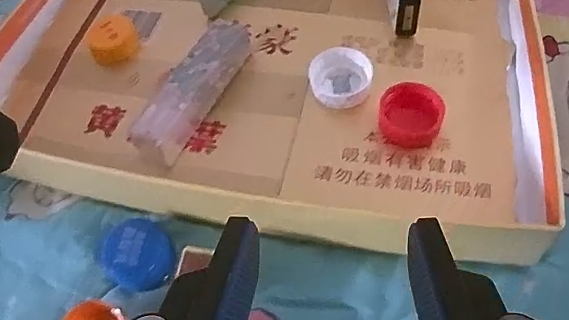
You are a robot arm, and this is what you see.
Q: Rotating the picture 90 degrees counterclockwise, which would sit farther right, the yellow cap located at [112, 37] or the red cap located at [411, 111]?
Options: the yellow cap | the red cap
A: the red cap
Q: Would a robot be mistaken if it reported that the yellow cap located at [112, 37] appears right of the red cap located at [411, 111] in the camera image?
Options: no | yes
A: yes
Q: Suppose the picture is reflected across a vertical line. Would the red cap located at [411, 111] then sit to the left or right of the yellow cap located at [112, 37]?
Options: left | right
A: left
